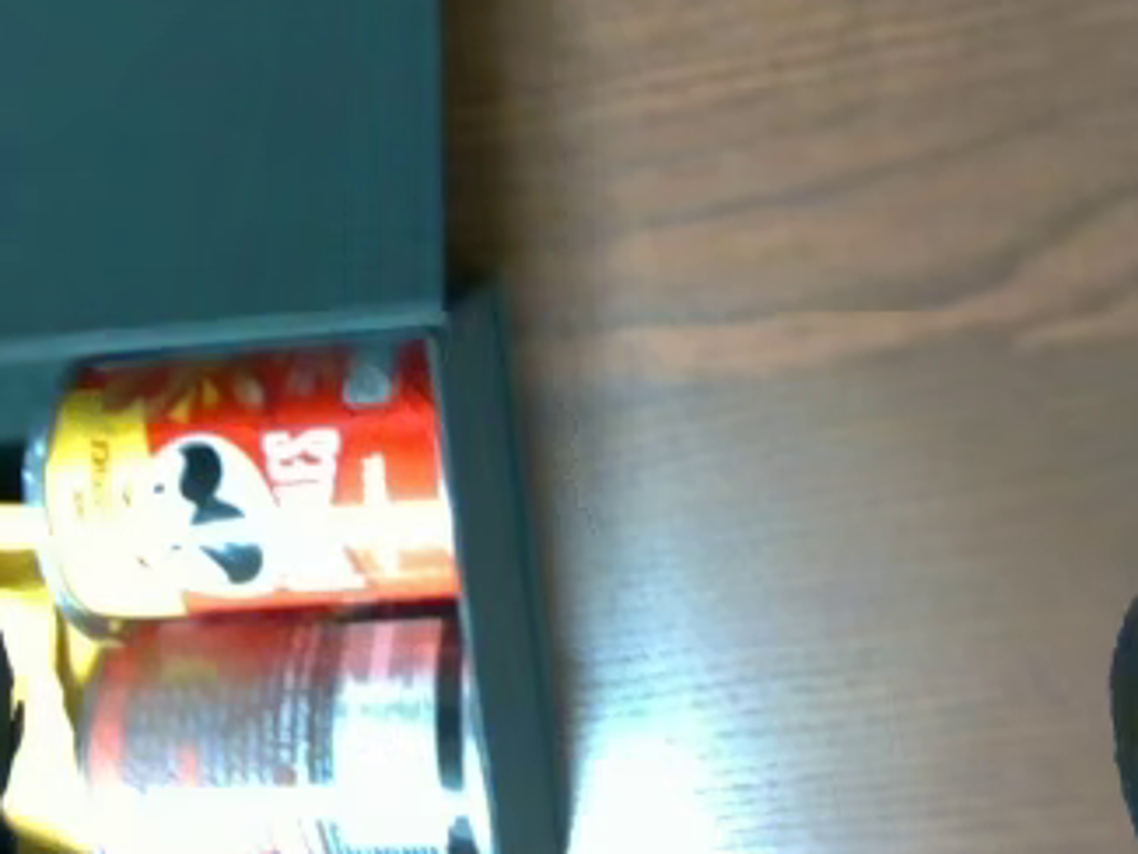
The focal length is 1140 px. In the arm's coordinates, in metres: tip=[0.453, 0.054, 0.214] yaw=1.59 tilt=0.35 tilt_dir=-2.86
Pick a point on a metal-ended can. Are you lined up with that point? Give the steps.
Metal-ended can: pixel (229, 474)
Spot straight below the gripper: (625, 320)
Gap right in the image ≈ -0.088 m
Gap up in the image ≈ -0.027 m
Image right, in the arm's axes = (cos(yaw), sin(yaw)) = (cos(1.59), sin(1.59)) = (-0.019, 1.000)
Image up, in the arm's axes = (-sin(yaw), cos(yaw)) = (-1.000, -0.019)
Move = gap right * image right + gap up * image up = -0.088 * (-0.019, 1.000) + (-0.027) * (-1.000, -0.019) = (0.029, -0.087) m
New position = tip + move = (0.453, 0.054) + (0.029, -0.087) = (0.482, -0.033) m
Length of the move = sqrt(0.029^2 + (-0.087)^2) = 0.092 m
Lined up (within 0.02 m)? 0.092 >= 0.02, so no
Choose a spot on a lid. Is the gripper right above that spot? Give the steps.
Lid: pixel (50, 134)
Spot straight below the gripper: (625, 320)
Gap right in the image ≈ -0.132 m
Gap up in the image ≈ 0.051 m
Image right, in the arm's axes = (cos(yaw), sin(yaw)) = (cos(1.59), sin(1.59)) = (-0.019, 1.000)
Image up, in the arm's axes = (-sin(yaw), cos(yaw)) = (-1.000, -0.019)
Move = gap right * image right + gap up * image up = -0.132 * (-0.019, 1.000) + 0.051 * (-1.000, -0.019) = (-0.048, -0.133) m
New position = tip + move = (0.453, 0.054) + (-0.048, -0.133) = (0.405, -0.079) m
Length of the move = sqrt((-0.048)^2 + (-0.133)^2) = 0.141 m
Lined up (within 0.02 m)? 0.141 >= 0.02, so no
